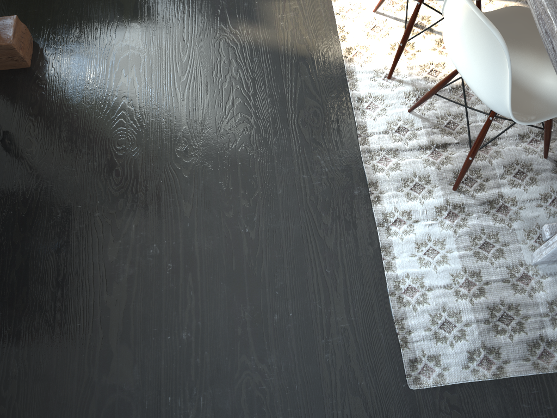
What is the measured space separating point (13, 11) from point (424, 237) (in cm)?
223

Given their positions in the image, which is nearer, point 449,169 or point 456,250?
point 456,250

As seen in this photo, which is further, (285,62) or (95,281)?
(285,62)

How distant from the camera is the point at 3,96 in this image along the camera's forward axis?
7.15 ft

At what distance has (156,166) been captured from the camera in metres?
1.98

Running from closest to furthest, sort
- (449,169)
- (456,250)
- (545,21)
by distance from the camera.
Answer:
(545,21)
(456,250)
(449,169)

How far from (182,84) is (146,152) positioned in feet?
1.20

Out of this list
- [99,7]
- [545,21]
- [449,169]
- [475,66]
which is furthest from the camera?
[99,7]

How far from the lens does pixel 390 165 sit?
6.24ft

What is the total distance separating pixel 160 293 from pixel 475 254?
1.15m

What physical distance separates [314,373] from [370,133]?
0.96m

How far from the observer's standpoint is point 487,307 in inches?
65.1

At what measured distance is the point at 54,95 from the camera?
85.2 inches

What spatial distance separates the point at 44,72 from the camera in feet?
7.29

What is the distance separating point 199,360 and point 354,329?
1.78 ft

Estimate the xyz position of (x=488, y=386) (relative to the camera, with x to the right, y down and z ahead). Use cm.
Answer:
(68, 57, 157)

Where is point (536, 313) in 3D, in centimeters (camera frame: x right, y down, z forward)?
(88, 35, 164)

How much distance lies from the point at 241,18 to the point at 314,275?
1291 mm

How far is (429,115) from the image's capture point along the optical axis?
78.4 inches

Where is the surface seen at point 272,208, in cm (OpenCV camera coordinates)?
(-2, 0, 187)

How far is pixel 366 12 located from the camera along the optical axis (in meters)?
2.24

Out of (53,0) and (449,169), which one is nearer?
(449,169)

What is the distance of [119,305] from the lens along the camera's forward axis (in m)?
1.75
